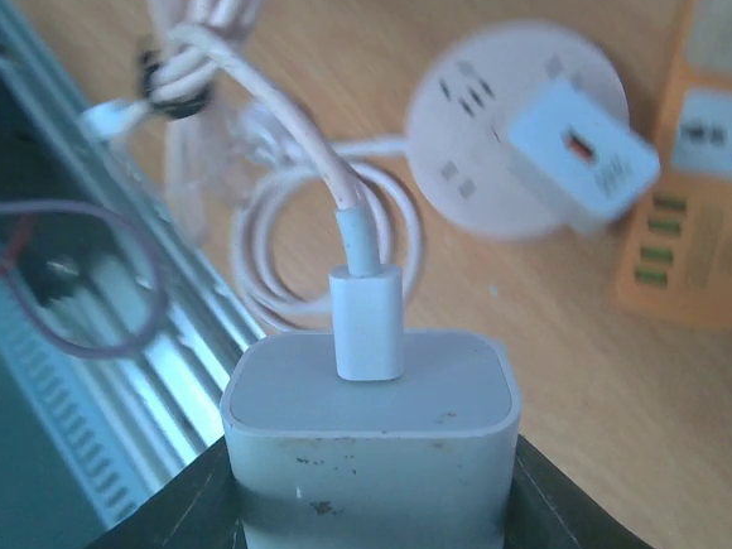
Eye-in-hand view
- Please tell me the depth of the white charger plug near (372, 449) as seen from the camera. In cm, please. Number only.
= 6.5
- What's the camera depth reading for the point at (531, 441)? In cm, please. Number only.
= 24.1
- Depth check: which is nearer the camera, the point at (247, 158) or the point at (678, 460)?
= point at (678, 460)
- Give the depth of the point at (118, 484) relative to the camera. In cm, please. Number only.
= 31.3
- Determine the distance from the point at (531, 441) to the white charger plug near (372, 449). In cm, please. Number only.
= 20.3
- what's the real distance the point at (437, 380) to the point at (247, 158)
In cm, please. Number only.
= 25.5
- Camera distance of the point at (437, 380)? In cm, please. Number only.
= 7.4
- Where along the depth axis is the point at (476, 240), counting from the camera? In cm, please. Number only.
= 25.8
